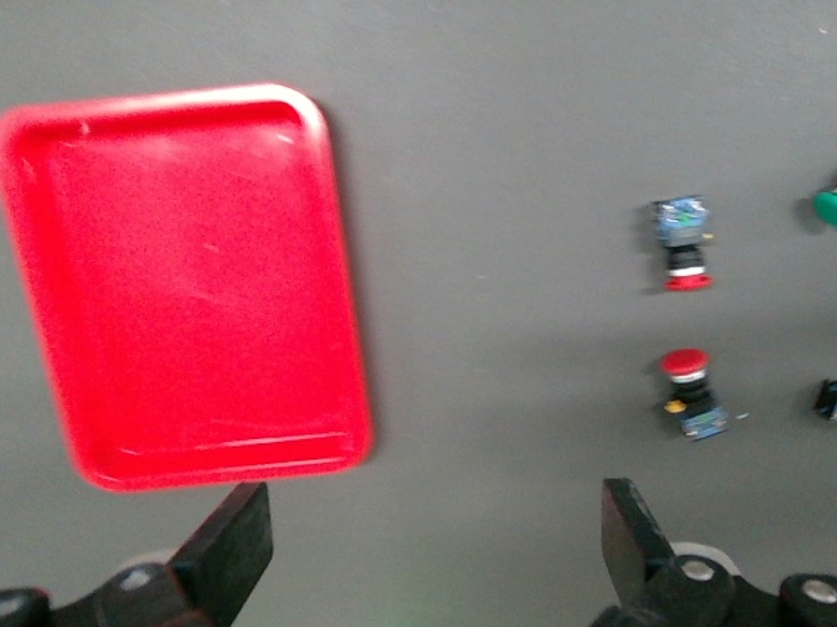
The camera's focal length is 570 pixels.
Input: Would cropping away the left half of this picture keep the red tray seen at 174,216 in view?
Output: no
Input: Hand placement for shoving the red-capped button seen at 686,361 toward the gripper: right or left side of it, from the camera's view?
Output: right
